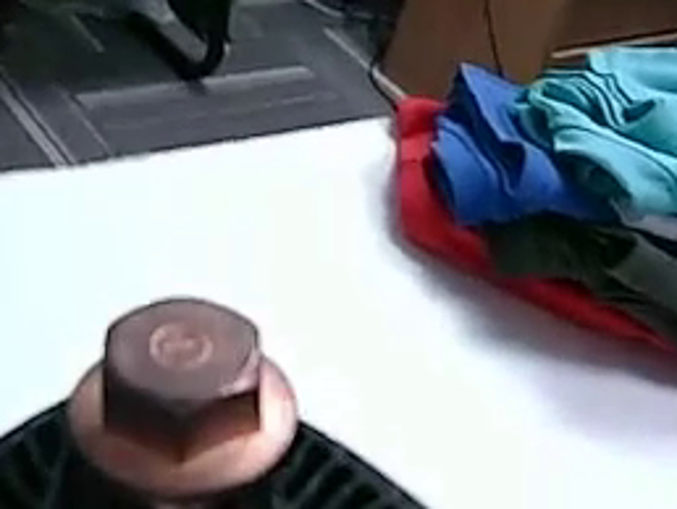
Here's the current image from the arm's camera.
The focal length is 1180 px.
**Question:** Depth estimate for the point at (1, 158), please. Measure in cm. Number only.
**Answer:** 180.9

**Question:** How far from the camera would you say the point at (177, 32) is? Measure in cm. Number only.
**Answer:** 229.2

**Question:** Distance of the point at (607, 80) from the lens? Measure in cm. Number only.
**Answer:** 56.6

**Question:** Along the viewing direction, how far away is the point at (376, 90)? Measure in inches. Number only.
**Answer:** 90.7

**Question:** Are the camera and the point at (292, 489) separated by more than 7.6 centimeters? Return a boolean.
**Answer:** True

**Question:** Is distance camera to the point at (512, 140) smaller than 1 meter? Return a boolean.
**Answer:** True

